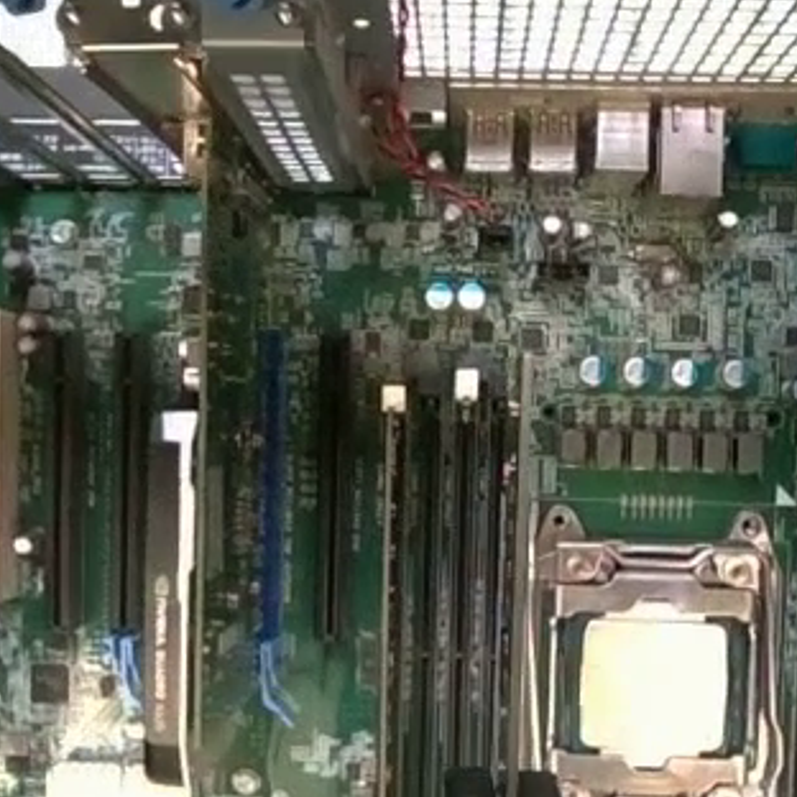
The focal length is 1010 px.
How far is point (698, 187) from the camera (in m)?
0.266
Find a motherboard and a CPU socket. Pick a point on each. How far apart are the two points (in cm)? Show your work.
Motherboard: pixel (305, 507), depth ~ 30.3 cm
CPU socket: pixel (657, 634), depth ~ 29.5 cm
Gap in the image plane ~ 11.1 cm
Depth gap = 30.3 - 29.5 = 0.8 cm
Straight-line distance = sqrt(gap in the image plane**2 + depth gap**2) = sqrt(11.1**2 + 0.8**2) = 11.1 cm
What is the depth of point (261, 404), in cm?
28.2
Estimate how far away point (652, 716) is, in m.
0.295
